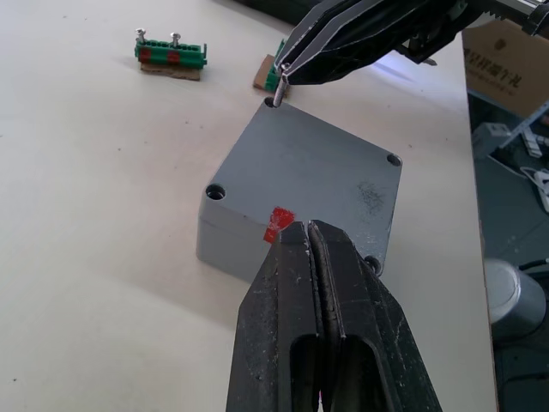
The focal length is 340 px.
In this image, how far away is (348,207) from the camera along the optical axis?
143mm

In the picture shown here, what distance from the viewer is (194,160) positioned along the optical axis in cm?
20.4

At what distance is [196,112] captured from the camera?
22.6 centimetres

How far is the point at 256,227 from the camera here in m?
0.13

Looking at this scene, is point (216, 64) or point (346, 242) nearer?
point (346, 242)

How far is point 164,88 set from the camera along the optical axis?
0.23 m

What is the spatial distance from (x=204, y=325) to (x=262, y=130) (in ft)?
0.30

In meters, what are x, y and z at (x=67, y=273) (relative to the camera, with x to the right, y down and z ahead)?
(-0.093, 0.031, 0.150)

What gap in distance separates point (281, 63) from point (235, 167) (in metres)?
0.05

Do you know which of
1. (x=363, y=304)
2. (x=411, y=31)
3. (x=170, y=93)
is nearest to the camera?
(x=363, y=304)

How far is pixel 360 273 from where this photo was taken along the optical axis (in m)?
0.07

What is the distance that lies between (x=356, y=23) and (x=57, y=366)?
178mm

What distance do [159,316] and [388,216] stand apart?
110 millimetres

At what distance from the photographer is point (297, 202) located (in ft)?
0.45

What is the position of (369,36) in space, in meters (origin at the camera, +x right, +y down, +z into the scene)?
(0.037, -0.066, 0.132)

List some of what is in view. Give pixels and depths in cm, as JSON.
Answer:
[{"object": "small screw", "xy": [279, 91], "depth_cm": 15.5}, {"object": "lid", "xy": [309, 179], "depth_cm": 14.5}]

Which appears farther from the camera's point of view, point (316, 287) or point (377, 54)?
point (377, 54)

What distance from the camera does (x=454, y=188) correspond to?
10.11 inches
